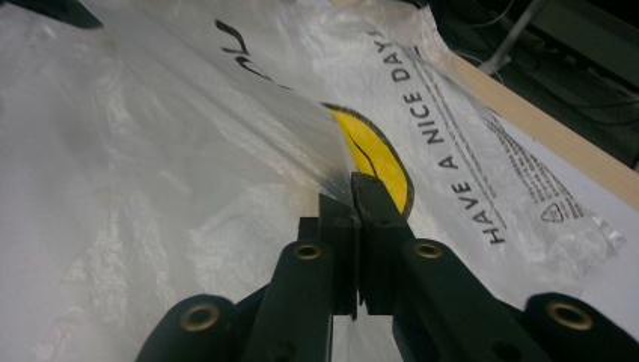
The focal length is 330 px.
Query: i need the depth for the point at 158,276
No need to be exact.
Result: 226 millimeters.
Query: Taking depth into account, what's the distance between the point at 17,251 and the point at 590,189? No need to be exact.
Result: 492 millimeters.
Query: Find the distance between the point at 609,147 and the camera. No need to be exact.
Result: 1368 millimeters.
Query: Is it the point at 17,251 or the point at 106,156 that's closer to the camera?
Result: The point at 17,251.
